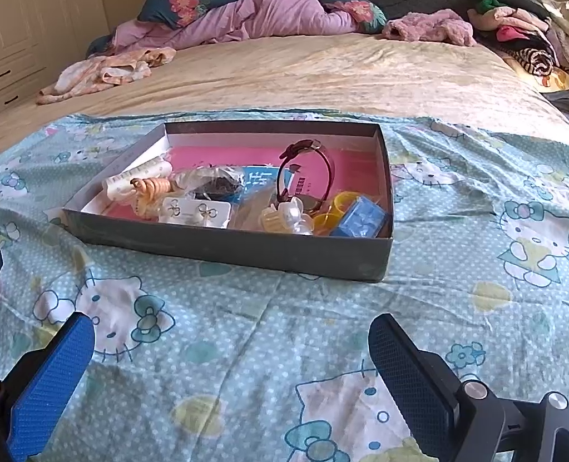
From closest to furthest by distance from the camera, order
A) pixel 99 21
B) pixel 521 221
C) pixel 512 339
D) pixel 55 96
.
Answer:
pixel 512 339
pixel 521 221
pixel 55 96
pixel 99 21

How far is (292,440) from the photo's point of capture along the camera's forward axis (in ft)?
0.56

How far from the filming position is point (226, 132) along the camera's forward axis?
447 mm

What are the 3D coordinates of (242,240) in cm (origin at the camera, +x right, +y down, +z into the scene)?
(-3.1, 0.7, 25.4)

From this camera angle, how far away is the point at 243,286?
0.852ft

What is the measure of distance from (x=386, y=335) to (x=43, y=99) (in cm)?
131.6

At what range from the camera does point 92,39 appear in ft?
7.33

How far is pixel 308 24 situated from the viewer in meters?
1.34

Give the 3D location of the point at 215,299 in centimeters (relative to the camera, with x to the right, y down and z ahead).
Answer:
(-5.2, 5.2, 25.3)

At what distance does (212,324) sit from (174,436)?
3.43 inches

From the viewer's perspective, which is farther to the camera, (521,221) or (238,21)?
(238,21)

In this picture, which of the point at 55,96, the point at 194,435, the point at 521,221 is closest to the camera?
the point at 194,435

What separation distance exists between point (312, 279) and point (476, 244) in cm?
15.3

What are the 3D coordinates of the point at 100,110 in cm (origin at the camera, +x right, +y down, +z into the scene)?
(-44.0, -29.6, 70.7)

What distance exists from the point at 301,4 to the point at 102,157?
51.89 inches

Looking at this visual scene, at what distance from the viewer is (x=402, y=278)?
10.04 inches

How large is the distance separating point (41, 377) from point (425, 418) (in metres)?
0.10

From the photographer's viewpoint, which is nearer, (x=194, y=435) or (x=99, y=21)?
(x=194, y=435)

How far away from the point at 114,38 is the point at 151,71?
1.670 feet

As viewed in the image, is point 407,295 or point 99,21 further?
point 99,21

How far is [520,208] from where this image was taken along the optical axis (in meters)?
0.29

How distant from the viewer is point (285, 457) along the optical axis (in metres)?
0.16

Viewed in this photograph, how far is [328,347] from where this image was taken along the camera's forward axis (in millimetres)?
222
